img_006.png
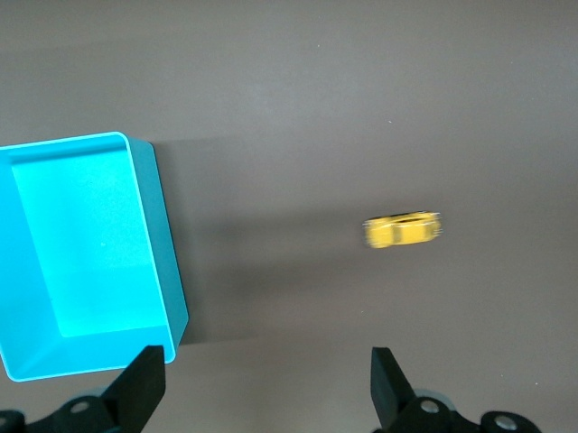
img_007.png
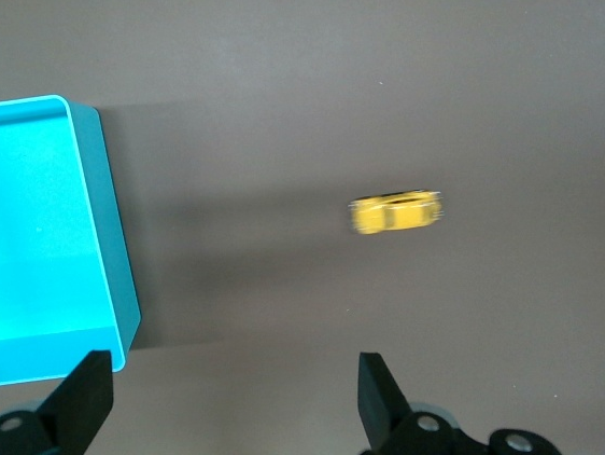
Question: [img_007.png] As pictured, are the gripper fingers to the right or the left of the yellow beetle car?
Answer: left

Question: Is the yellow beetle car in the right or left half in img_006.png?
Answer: right

